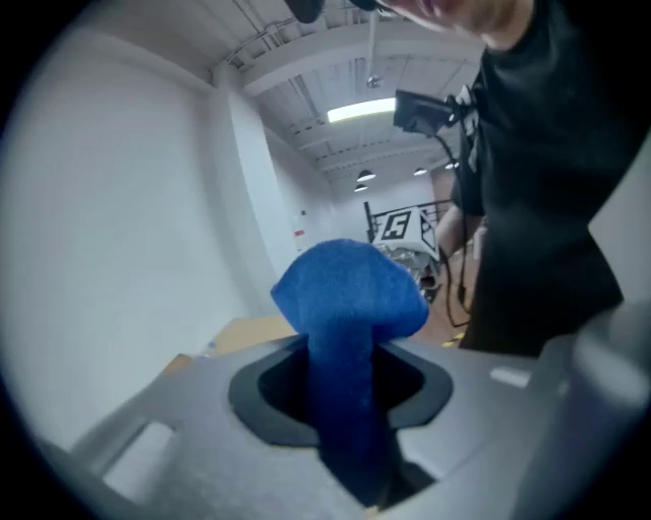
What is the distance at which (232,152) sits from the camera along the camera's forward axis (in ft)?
2.875

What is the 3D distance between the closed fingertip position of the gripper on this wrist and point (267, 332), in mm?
780

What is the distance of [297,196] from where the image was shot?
2.456 meters

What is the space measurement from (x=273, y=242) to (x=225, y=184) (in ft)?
1.887

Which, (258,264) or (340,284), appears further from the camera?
(258,264)

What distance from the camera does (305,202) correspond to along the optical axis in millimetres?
2728

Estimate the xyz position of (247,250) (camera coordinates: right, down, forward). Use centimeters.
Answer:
(-60.4, -5.7, 103.9)

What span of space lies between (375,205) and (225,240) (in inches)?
163.26

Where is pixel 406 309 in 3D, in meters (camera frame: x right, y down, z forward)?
(0.048, 0.032, 0.088)

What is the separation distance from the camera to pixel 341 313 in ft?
0.282

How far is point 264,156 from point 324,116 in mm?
1596

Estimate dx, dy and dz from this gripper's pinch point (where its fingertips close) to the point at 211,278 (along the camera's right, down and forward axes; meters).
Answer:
(-0.741, 0.075, 0.689)

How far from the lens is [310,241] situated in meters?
2.683

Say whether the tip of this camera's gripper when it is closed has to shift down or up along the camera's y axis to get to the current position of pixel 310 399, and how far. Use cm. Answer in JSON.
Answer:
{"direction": "down", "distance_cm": 4.2}

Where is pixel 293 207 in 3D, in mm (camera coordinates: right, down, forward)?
(-565, -778, 2252)

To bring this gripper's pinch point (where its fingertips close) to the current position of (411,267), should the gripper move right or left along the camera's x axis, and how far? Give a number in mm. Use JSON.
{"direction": "right", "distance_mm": 114}

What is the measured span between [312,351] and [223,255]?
1114 millimetres

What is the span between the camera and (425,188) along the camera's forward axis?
393.5 centimetres

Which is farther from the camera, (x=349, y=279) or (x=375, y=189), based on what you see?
(x=375, y=189)

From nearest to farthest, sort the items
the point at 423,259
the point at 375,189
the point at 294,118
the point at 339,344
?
the point at 339,344
the point at 423,259
the point at 294,118
the point at 375,189

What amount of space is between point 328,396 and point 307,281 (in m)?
0.076

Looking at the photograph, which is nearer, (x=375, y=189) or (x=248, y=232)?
(x=248, y=232)

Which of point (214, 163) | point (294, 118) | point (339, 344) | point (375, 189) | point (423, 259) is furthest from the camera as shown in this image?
point (375, 189)

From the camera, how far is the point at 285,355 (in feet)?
0.229

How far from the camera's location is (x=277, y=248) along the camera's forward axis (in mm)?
1176

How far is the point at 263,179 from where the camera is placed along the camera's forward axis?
116.1 centimetres

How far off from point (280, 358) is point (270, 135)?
2791 mm
